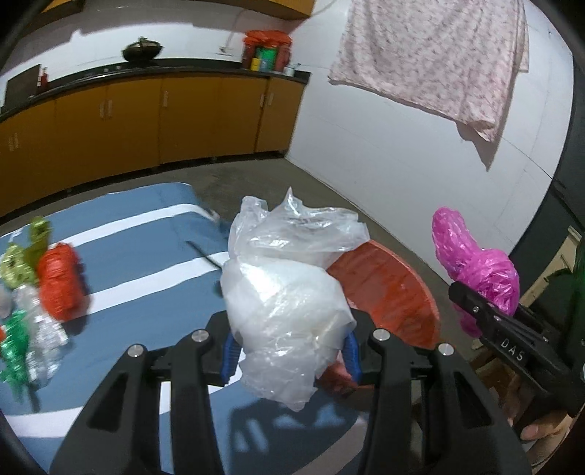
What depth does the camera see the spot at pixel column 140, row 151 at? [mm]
roughly 1167 mm
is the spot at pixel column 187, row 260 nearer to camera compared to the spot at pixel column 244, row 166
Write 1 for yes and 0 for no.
1
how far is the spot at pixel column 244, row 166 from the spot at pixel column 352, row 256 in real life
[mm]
roughly 1529 mm
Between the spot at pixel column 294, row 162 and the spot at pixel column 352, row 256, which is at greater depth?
the spot at pixel column 294, row 162
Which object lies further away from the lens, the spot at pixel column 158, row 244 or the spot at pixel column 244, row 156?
the spot at pixel column 244, row 156
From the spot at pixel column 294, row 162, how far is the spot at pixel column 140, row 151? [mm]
roughly 1314 mm
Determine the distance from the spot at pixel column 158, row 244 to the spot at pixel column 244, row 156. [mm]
roughly 1772 mm
